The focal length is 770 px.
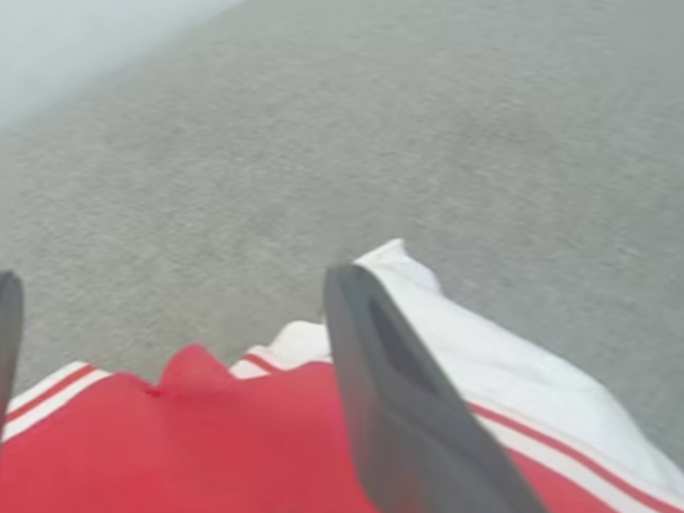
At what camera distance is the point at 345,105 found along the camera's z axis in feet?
1.405

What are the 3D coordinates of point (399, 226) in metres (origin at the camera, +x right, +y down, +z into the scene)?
(0.024, -0.014, 0.351)

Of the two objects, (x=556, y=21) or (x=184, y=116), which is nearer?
(x=184, y=116)

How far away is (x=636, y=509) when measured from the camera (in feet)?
0.673

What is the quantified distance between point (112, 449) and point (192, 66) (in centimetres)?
30.9

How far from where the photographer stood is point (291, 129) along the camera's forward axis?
408mm

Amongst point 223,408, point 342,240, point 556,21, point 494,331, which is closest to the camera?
point 223,408

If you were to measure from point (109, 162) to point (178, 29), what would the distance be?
1.194ft

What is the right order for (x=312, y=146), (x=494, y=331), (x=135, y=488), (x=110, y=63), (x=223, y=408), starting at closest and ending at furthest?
(x=135, y=488)
(x=223, y=408)
(x=494, y=331)
(x=312, y=146)
(x=110, y=63)

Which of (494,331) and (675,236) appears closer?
(494,331)

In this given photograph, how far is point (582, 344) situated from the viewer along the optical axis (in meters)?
0.313

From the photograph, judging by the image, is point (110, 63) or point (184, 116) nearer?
point (184, 116)

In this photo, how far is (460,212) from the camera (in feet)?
1.188

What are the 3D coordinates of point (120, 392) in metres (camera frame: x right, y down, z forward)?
(-0.071, 0.044, 0.240)

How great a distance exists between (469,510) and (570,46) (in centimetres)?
47.2

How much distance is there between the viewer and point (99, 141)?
0.398m

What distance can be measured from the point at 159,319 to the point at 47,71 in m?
0.393

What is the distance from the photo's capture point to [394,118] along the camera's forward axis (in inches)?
16.52

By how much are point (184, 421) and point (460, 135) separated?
243 mm

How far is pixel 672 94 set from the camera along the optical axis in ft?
1.515

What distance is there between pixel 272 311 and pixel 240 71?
208mm

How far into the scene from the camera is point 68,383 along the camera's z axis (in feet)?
0.808

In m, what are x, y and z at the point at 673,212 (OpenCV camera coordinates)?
(0.151, -0.021, 0.381)
